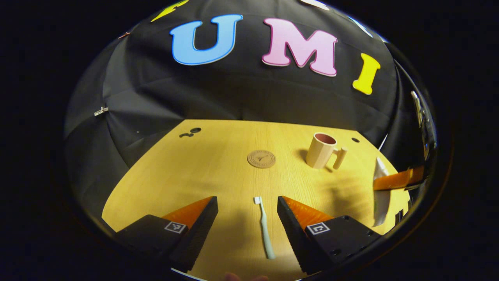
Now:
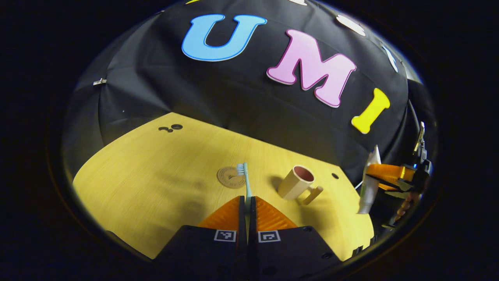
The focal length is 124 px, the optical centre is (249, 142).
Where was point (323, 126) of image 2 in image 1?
[329, 96]
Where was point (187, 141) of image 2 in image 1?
[209, 140]
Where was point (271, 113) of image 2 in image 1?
[278, 95]
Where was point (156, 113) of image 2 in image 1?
[171, 125]
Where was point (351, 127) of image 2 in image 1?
[354, 91]
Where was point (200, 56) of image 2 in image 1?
[196, 61]
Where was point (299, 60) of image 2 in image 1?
[286, 43]
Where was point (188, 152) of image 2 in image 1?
[215, 147]
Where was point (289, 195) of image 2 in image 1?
[318, 163]
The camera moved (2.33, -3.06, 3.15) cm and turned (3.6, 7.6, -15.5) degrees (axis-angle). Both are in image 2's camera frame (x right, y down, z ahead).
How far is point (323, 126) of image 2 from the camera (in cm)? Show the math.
Same point in image 1: (329, 96)
Lens distortion: too large to triangulate
Depth ≈ 49.2 cm
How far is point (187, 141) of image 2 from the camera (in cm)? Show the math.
Same point in image 1: (209, 140)
Lens distortion: too large to triangulate
Depth ≈ 42.8 cm
